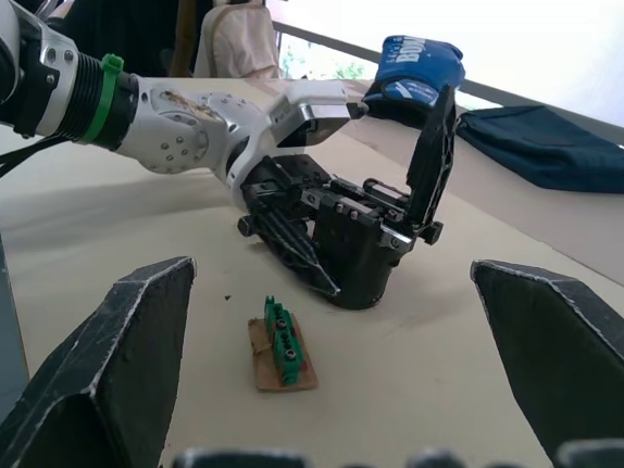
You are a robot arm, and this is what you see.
(1) Assess if point x=423, y=434 is at a larger distance from the camera than point x=360, y=165.
Solution: no
(2) Hey, which is nearer the camera, point x=117, y=239 or point x=82, y=295?
Solution: point x=82, y=295
(3) How far is point x=129, y=128 from me, looking through this camera? In centimeters, please. Leave out the unit.
Solution: 28.8
(4) Taking depth into account, what's the distance between point x=24, y=85 and point x=423, y=434? In centimeters, please. Leave out the unit.
Solution: 28.2
(5) What's the spatial distance between point x=360, y=165 and point x=82, y=295? In centimeters, please. Leave out the unit.
Solution: 32.1
(6) What's the extra depth of point x=609, y=167 beyond point x=24, y=85? In centimeters, please. Leave out the unit.
Solution: 27.0
